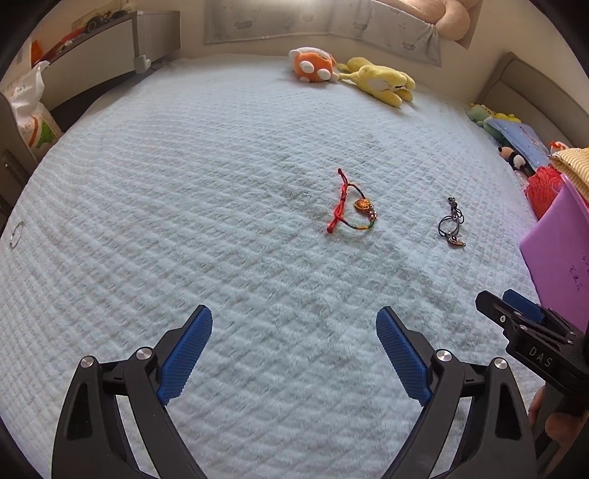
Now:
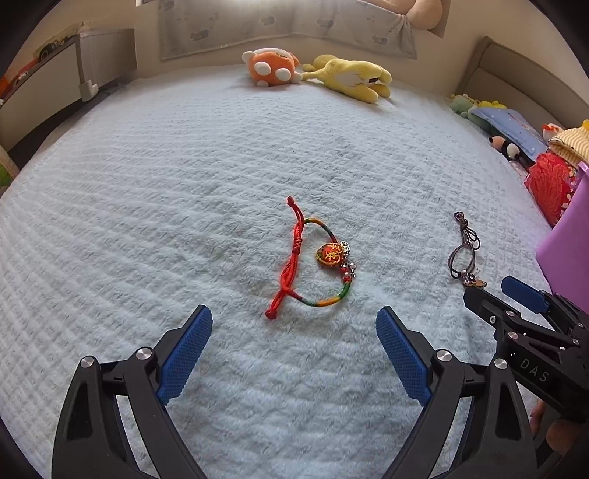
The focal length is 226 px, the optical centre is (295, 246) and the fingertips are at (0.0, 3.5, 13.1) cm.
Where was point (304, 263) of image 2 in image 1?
[347, 207]
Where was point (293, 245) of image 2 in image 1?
[341, 196]
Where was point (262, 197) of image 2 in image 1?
[319, 167]
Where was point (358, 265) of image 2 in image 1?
[378, 215]
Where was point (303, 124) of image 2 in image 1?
[342, 120]
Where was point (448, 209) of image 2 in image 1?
[444, 194]
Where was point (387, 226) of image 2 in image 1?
[397, 196]
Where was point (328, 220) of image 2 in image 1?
[361, 187]
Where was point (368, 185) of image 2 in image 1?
[387, 169]
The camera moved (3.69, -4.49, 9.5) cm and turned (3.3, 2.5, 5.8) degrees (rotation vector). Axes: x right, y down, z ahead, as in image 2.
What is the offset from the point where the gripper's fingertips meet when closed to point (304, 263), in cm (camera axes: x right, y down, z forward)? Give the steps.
In image 1: (347, 207)
Lens distortion: small
With the camera's turn undone = (347, 207) rotated by (-3.3, -2.5, -5.8) degrees = (333, 216)
Disparity in y = 216 − 263 = -47 px
Pixels from centre = 216 − 246 = -30 px
Depth = (focal length × move down − pixels from centre × move ahead) ÷ disparity = (226 × (-4.49) − (-30) × 9.5) ÷ (-47) = (-1014.74 − (-285)) ÷ (-47) = -729.74 ÷ (-47) = 15.5 cm
Right of the camera = (x − centre x) × depth ÷ focal length = (304 − 295) × 15.5 ÷ 226 = 0.6 cm
Down from the camera = (y − centre y) × depth ÷ focal length = (263 − 246) × 15.5 ÷ 226 = 1.2 cm
Offset = (right, down, depth) − fingertips = (0.6, 1.2, 15.5) − (0.0, 3.5, 13.1) = (0.6, -2.3, 2.4) cm
If I closed now, would that point be between the fingertips? no
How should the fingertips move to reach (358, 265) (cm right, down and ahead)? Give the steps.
In image 1: (378, 215)
Lens distortion: too large to triangulate
Depth ≈ 15.7 cm
Right of the camera = (x − centre x) × depth ÷ focal length = (358 − 295) × 15.7 ÷ 226 = 4.4 cm
Down from the camera = (y − centre y) × depth ÷ focal length = (265 − 246) × 15.7 ÷ 226 = 1.3 cm
Offset = (right, down, depth) − fingertips = (4.4, 1.3, 15.7) − (0.0, 3.5, 13.1) = (4.4, -2.2, 2.6) cm
If I closed now, would that point be between the fingertips? no
